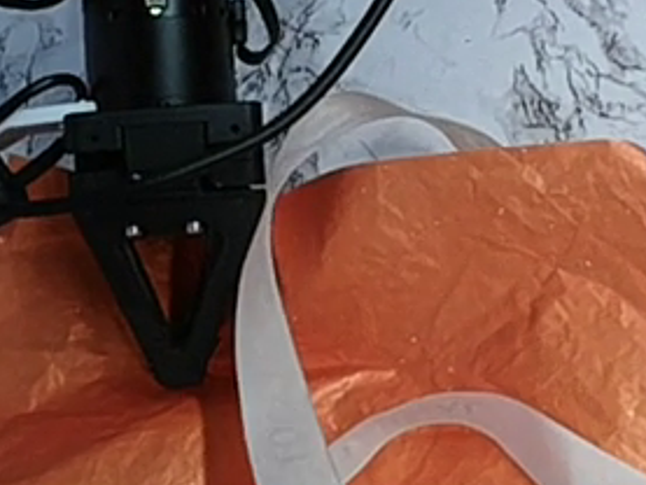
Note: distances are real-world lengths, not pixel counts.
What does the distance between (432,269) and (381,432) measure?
6.1cm

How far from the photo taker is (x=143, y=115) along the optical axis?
248mm

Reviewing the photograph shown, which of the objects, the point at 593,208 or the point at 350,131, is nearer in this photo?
the point at 593,208

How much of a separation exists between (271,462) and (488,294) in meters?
0.10

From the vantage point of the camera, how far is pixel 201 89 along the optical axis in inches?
10.61

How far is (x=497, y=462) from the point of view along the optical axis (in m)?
0.25

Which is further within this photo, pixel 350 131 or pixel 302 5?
pixel 302 5

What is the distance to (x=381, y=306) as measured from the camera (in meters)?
0.29

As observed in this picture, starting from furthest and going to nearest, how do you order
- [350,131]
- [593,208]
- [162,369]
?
[350,131], [162,369], [593,208]

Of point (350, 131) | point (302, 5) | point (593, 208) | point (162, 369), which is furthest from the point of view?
point (302, 5)

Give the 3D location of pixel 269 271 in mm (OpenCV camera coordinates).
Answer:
(-20, 11, 286)

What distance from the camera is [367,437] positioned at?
0.875 ft

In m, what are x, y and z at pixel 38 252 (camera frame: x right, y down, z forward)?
(-0.123, 0.004, 0.326)

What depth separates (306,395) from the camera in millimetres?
266

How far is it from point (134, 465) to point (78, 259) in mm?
104

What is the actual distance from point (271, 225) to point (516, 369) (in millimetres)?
108

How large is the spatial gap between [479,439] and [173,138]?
143mm

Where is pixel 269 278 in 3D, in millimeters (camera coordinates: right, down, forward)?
(-19, 13, 285)

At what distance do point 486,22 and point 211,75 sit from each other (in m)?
0.18

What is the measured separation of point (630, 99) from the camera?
0.35 meters

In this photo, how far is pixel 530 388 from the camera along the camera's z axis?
0.26m

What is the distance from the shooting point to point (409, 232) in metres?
0.28

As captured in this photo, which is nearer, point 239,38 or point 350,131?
point 239,38
